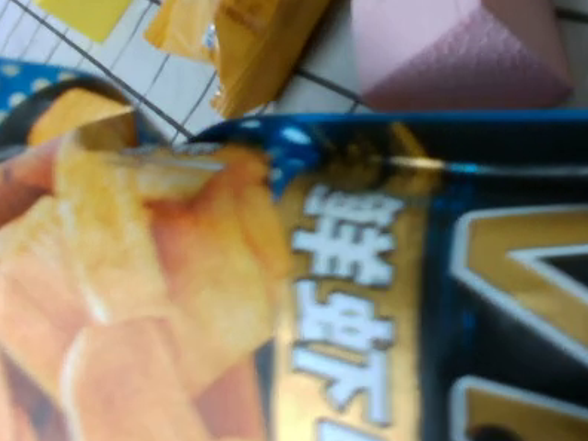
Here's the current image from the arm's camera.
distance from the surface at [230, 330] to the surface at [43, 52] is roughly 402mm
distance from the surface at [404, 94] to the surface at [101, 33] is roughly 279mm
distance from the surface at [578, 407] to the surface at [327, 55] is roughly 200mm
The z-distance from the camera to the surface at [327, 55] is 292mm.
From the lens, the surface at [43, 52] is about 502mm away.
